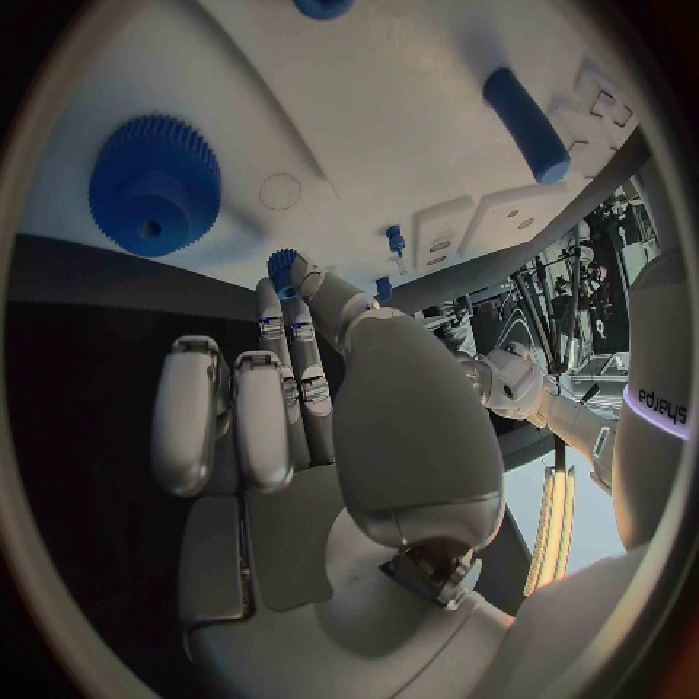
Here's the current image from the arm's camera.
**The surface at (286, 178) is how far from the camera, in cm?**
~8 cm

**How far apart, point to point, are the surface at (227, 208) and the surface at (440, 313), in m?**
~1.75 m

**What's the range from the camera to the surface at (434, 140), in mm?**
~72 mm

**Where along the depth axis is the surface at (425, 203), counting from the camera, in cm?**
~13 cm

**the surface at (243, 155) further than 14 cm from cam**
No

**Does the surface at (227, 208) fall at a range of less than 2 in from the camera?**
No

